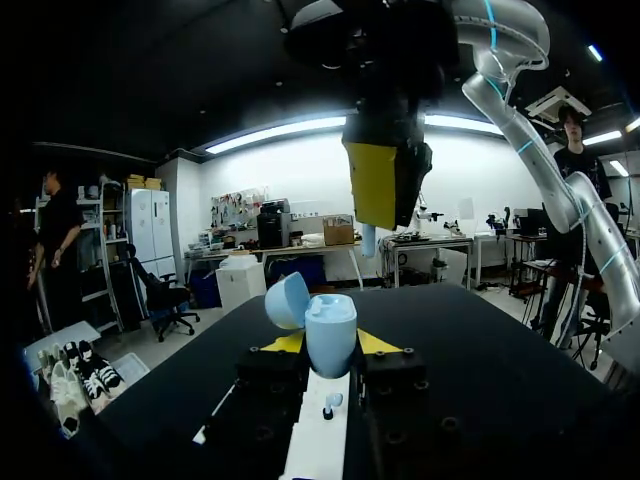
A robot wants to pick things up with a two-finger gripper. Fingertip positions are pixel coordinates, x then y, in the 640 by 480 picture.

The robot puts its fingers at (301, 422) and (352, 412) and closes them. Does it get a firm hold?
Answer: No

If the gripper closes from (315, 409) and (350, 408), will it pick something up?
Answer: Yes

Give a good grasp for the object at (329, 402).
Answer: [[318, 410], [348, 413]]

